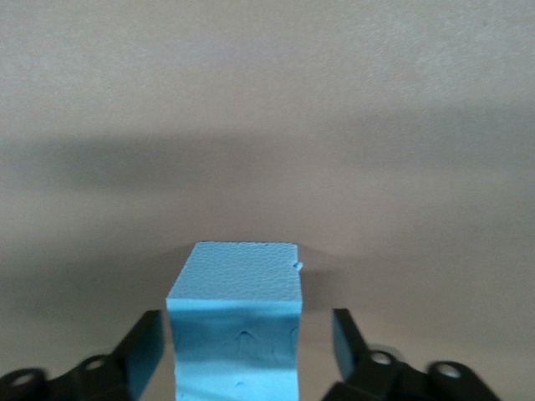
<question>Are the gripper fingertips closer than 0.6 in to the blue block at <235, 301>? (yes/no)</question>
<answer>no</answer>
